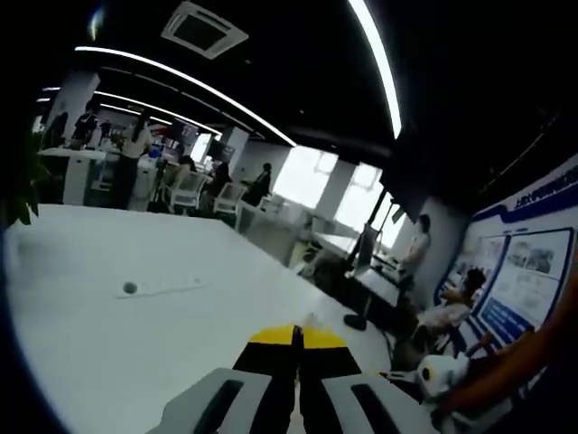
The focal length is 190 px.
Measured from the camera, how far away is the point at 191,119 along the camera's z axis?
4793mm

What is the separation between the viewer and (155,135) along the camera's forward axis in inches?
166.89

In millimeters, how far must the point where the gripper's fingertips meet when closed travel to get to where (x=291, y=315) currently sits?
475

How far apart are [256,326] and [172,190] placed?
2518 millimetres

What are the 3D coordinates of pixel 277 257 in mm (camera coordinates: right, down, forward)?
(-122, 121, 1083)

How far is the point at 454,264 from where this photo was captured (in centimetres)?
292.6

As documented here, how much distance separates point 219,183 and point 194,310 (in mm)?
2868

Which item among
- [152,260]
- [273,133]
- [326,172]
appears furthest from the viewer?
[273,133]

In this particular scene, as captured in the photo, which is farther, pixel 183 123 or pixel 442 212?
pixel 442 212

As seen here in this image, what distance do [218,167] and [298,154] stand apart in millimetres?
2979

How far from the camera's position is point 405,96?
1.728 metres

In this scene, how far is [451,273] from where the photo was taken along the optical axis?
2873 mm

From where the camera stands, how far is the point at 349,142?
3783 millimetres

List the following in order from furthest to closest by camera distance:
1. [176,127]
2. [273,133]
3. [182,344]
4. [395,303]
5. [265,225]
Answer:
[273,133]
[176,127]
[265,225]
[395,303]
[182,344]

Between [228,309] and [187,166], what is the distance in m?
2.527

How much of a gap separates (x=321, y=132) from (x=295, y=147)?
1.461m

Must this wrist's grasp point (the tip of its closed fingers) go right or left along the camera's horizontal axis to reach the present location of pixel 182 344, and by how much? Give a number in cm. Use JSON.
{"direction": "left", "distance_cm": 22.5}

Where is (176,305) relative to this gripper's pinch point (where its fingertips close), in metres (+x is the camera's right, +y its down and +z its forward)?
(-0.290, 0.114, 0.243)

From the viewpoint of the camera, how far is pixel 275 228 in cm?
108.5

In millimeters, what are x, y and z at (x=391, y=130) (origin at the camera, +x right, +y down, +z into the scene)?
(1702, -1940, 2834)

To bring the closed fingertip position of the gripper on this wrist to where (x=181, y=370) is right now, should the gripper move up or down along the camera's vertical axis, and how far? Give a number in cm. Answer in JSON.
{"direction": "down", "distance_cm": 18.4}

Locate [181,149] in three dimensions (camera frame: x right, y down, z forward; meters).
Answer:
(-1.985, -1.453, 2.527)

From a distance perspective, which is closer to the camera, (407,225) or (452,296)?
(452,296)

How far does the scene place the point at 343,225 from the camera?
464.3 cm

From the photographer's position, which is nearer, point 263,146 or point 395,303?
point 395,303

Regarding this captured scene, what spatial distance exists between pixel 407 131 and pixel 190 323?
99.3 cm

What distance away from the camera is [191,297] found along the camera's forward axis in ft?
1.397
